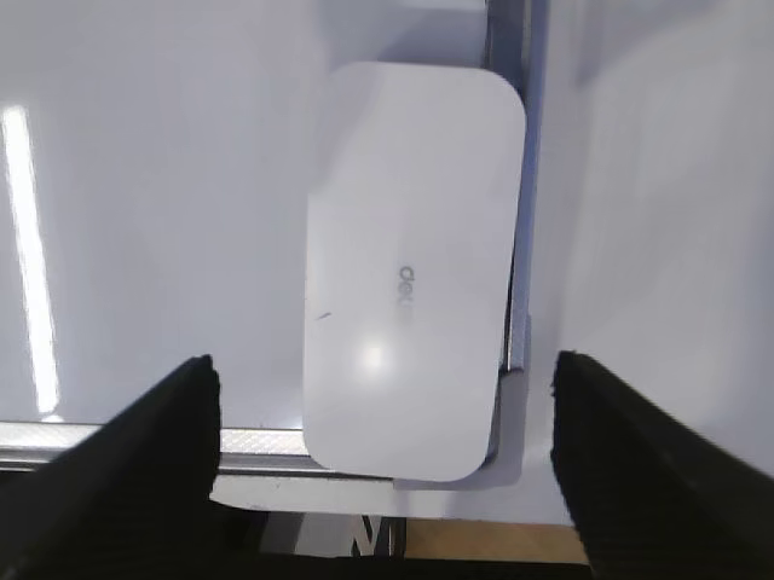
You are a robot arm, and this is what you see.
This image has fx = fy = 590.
In the eye-in-hand camera, how far vertically is the eraser at (405,260) from the gripper's approach line, in cm?

Up by 0.3 cm.

For alignment with the eraser at (405,260), what lateral step should the arm take, in cm?

Right by 0.8 cm.

After going 2.9 cm forward, am I still short of the eraser at (405,260)? Reply YES or NO.

YES.

